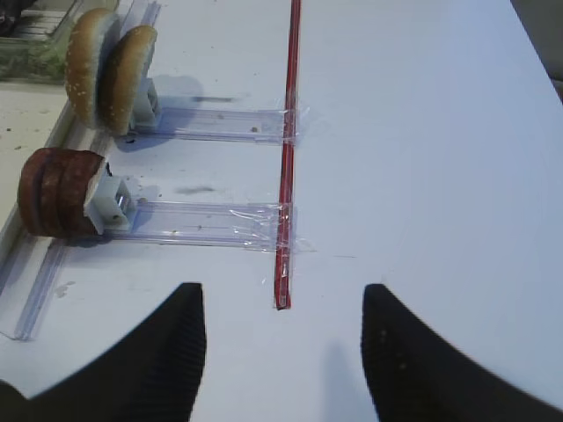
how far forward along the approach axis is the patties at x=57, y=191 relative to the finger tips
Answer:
In the pointing direction, the distance still to close between the jaws and the patties at x=57, y=191 is 166 millimetres.
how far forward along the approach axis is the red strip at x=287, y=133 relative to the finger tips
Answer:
In the pointing direction, the distance still to close between the jaws and the red strip at x=287, y=133 is 292 millimetres.
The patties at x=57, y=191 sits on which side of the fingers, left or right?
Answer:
To center on the patties at x=57, y=191, the arm must translate left.
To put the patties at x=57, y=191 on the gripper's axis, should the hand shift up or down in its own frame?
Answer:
In the gripper's own frame, the vertical direction toward the patties at x=57, y=191 is down.
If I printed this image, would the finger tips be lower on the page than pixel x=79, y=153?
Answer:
Yes.
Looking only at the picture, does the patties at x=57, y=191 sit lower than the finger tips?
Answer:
No.
